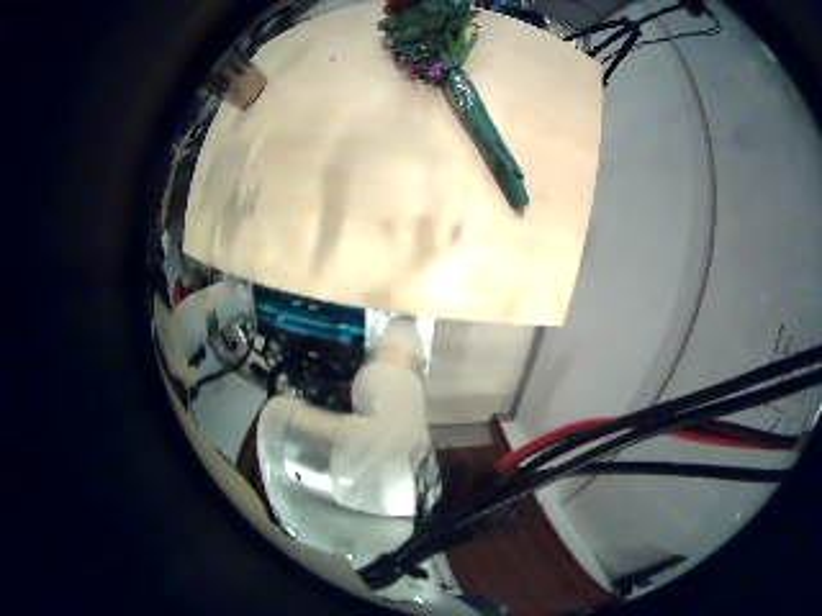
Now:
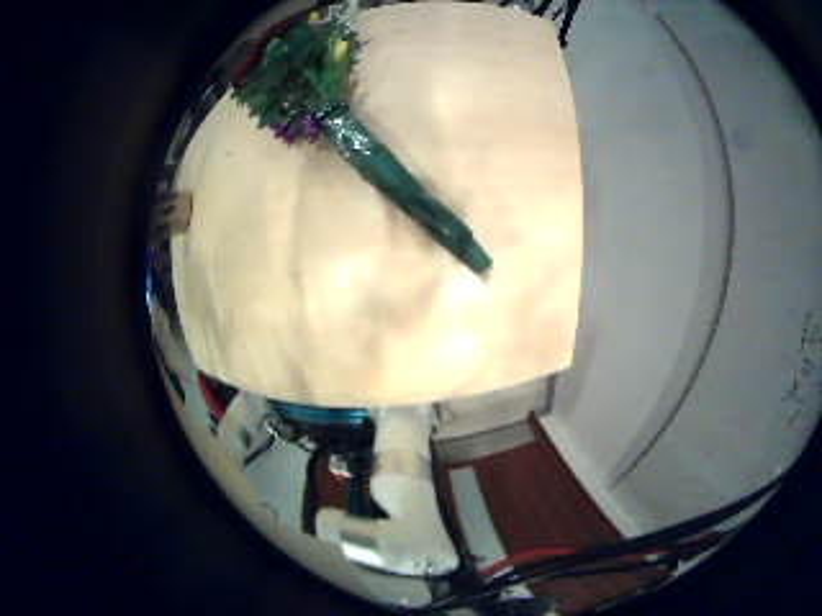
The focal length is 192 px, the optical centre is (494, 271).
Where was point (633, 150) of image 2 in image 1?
[640, 179]
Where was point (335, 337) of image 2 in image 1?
[383, 225]
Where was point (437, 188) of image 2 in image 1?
[509, 143]
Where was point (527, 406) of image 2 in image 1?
[492, 409]
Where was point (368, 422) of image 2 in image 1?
[359, 339]
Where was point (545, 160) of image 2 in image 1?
[575, 156]
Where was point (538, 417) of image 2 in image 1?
[500, 421]
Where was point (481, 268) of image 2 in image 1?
[520, 204]
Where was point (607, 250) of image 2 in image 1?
[603, 260]
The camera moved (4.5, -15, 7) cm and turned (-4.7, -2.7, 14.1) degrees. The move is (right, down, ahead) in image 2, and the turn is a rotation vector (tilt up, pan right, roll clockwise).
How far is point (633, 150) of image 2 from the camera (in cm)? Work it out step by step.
Same point in image 1: (640, 179)
Lens distortion: too large to triangulate
Estimated depth ≈ 46.0 cm
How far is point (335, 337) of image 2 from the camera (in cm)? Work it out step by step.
Same point in image 1: (383, 225)
Lens distortion: too large to triangulate
Estimated depth ≈ 22.1 cm
